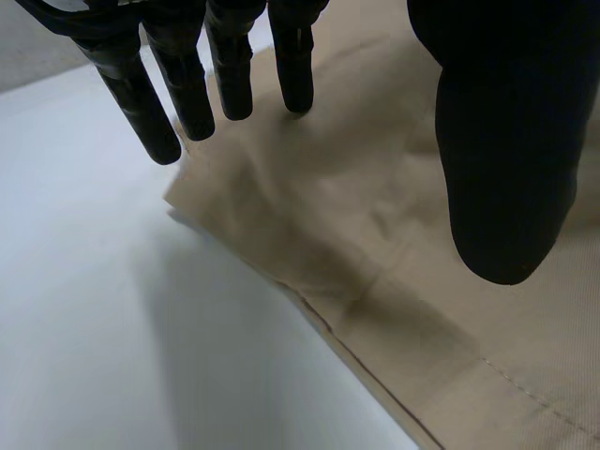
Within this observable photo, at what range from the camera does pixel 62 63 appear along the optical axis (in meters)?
0.586

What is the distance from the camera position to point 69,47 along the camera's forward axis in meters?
0.584

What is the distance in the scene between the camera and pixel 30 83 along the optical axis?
571 mm

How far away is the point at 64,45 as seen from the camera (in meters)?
0.579

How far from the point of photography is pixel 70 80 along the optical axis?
539 mm

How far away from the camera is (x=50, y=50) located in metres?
0.572

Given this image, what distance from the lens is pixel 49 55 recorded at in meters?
0.574
